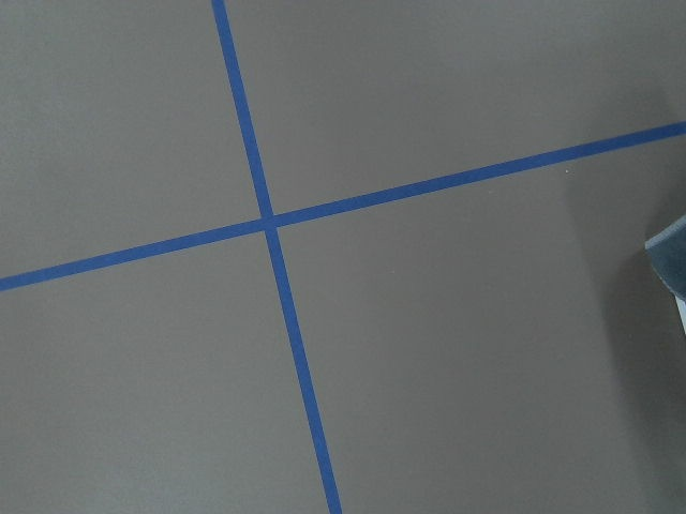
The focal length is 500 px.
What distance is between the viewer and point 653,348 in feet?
1.328

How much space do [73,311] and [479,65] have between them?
1.256ft

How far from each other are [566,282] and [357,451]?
8.60 inches

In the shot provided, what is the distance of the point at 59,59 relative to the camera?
1.311 feet

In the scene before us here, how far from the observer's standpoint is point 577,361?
1.328 feet

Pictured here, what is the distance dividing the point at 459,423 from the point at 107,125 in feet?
1.222

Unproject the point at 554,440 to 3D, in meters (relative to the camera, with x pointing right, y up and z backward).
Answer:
(0.172, -0.147, -0.406)

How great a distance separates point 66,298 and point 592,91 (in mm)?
456

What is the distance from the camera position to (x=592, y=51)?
400 mm

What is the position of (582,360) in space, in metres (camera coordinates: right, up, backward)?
(0.194, -0.082, -0.405)

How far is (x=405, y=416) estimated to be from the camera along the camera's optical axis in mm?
406

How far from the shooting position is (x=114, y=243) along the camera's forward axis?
402 millimetres

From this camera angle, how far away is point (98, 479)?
40.6 centimetres

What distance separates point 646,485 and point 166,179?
464 mm

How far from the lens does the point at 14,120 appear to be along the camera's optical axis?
400mm

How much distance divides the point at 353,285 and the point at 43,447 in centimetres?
28.6

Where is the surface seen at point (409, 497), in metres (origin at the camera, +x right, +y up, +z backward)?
(0.054, -0.194, -0.407)

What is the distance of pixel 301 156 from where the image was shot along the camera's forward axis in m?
0.402
